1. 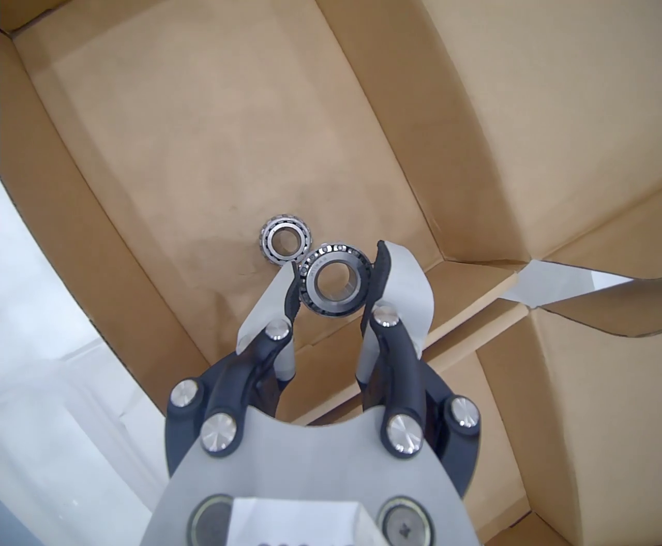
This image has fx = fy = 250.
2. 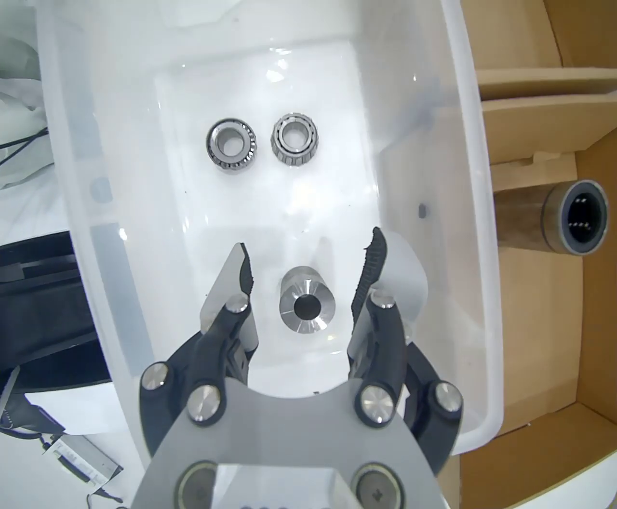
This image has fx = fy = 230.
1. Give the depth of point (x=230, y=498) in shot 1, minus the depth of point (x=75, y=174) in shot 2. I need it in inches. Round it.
-2 inches
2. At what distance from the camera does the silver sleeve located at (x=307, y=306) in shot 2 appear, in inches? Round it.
6 inches
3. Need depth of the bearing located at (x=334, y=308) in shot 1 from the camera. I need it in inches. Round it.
5 inches
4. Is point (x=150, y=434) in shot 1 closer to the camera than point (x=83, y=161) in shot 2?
No
